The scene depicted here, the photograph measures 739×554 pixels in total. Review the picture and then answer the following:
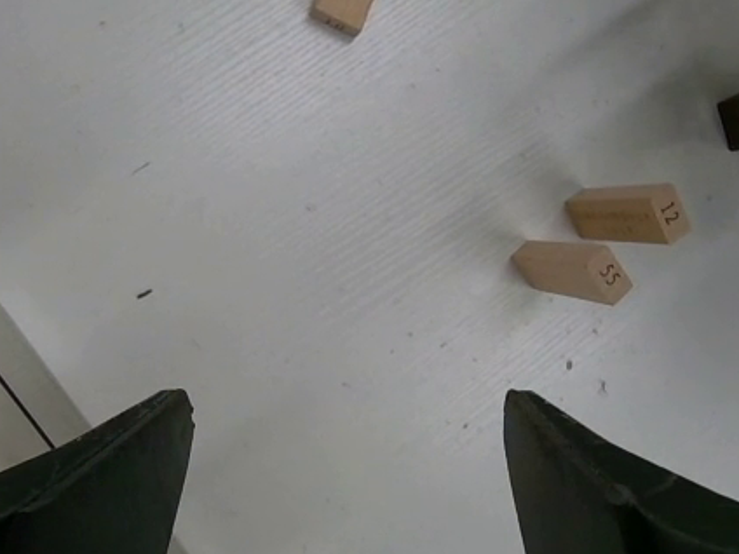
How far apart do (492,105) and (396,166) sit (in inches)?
2.41

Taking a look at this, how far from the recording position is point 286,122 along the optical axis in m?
0.339

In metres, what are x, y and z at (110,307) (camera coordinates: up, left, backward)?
(-0.015, 0.124, -0.325)

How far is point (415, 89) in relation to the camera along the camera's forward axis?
354mm

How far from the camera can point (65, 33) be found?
1.022ft

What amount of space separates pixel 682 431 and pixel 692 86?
0.204 metres

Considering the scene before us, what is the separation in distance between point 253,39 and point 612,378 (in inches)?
10.66

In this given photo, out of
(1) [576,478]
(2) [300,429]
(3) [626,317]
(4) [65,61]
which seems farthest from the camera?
(3) [626,317]

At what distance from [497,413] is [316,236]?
143 millimetres

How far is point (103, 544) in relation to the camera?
100mm

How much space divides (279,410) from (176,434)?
0.697 feet

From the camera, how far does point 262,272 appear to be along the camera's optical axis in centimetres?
34.2

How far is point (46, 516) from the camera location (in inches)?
3.26

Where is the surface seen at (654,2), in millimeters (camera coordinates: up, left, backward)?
(150, -156, -383)

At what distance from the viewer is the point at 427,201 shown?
36.0 cm

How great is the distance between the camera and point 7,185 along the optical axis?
1.018 ft

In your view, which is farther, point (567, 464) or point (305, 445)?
point (305, 445)

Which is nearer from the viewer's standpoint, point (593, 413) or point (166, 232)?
point (166, 232)

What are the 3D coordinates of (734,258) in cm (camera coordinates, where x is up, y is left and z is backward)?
(1.1, -22.0, -41.1)

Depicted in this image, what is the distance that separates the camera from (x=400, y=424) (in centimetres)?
36.7

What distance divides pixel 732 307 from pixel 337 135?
263 mm

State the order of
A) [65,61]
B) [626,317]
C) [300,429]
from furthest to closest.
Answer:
[626,317]
[300,429]
[65,61]

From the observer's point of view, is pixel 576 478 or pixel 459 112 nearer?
pixel 576 478
